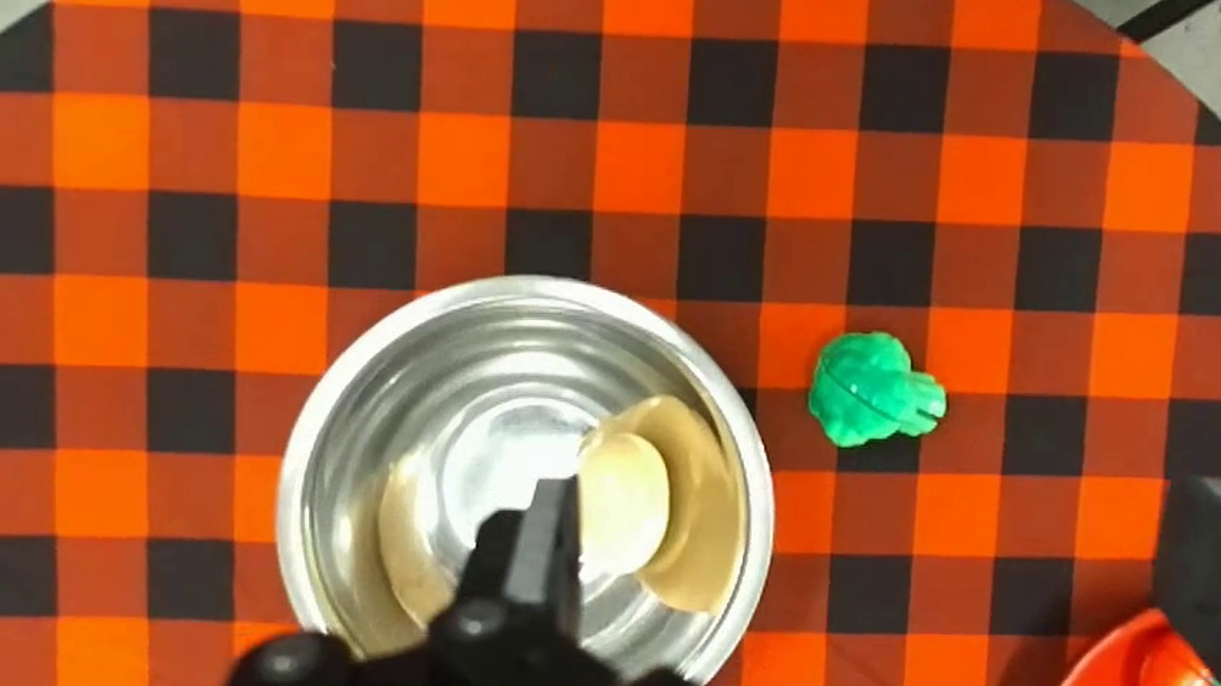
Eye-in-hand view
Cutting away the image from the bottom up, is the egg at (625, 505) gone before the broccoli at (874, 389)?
yes
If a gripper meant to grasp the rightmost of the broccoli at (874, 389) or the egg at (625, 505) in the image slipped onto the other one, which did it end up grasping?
the egg
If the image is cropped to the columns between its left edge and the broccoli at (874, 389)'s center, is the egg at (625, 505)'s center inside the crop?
yes
